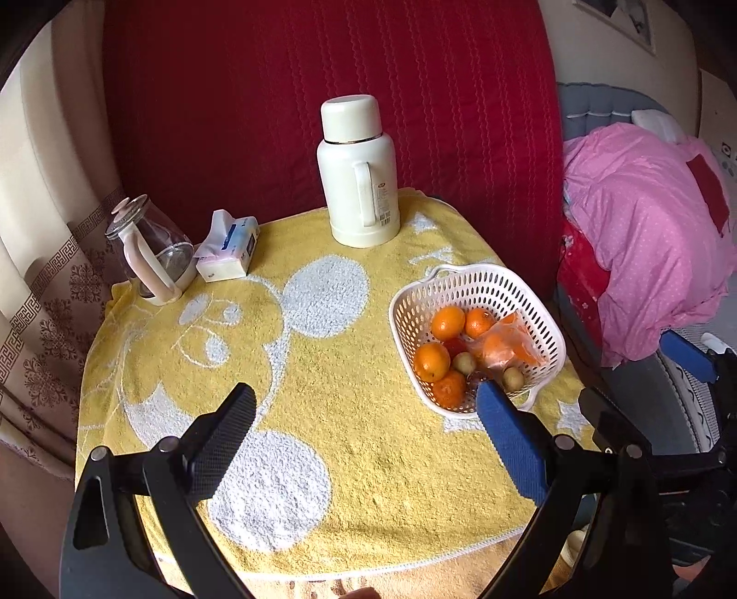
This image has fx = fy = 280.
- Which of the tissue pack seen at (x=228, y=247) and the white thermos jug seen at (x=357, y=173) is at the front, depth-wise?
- The white thermos jug
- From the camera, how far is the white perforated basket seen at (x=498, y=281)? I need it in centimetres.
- 32.0 centimetres
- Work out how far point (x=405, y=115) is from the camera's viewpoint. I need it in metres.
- 0.767 metres
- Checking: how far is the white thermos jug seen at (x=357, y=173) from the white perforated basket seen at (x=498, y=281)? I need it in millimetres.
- 229 millimetres
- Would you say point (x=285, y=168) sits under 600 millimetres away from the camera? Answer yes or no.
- No
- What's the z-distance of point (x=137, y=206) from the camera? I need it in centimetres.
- 34.6 centimetres
